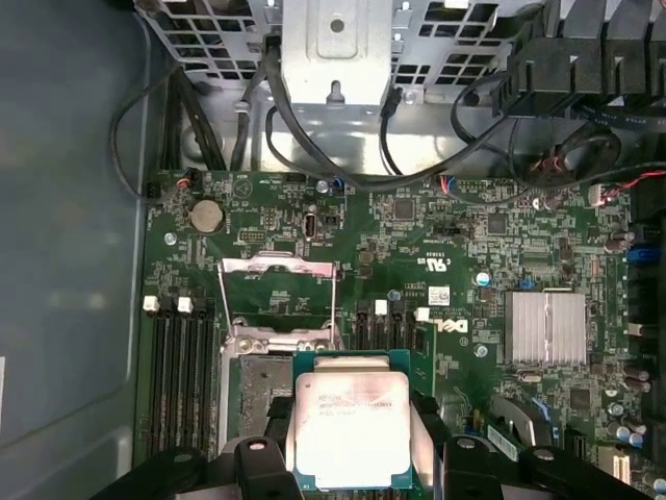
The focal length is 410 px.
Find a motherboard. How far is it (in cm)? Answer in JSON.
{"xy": [444, 278], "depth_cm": 25.5}
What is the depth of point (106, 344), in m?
0.224
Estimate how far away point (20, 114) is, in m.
0.153
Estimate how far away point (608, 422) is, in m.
0.248
